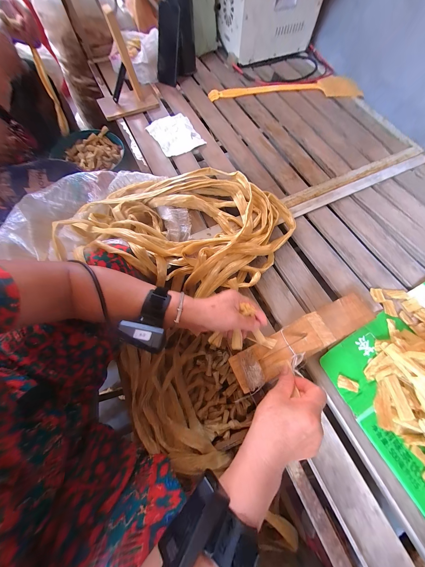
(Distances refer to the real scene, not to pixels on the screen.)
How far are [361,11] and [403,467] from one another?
124.5 cm

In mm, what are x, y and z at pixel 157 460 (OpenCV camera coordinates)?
(-97, 312, 330)

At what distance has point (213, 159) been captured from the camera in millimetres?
546

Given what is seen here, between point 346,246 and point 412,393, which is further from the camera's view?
point 346,246

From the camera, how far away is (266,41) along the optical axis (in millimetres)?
650

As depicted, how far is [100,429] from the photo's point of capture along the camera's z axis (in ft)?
1.183

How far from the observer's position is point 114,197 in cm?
46.2

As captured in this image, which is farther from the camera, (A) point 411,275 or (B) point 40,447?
(A) point 411,275

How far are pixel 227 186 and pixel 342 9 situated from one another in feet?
2.745

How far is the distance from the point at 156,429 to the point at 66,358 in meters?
0.226

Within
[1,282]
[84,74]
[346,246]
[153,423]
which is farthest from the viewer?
[84,74]

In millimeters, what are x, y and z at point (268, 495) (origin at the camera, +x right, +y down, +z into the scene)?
(61, 231, 204)

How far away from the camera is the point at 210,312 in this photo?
28.8 cm

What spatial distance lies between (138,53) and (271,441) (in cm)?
102.4

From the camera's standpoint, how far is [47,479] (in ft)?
0.835

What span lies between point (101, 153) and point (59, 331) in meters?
0.675

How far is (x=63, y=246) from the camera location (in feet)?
1.278

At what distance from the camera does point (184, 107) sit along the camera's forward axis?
0.608 m

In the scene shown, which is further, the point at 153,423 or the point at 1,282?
the point at 153,423

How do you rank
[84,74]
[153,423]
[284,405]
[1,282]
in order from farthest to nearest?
[84,74] > [153,423] > [284,405] > [1,282]

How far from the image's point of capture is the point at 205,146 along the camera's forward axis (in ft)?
1.782

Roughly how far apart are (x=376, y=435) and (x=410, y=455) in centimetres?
4.8

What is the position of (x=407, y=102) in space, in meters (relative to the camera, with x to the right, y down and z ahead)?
(0.652, -0.607, 0.627)
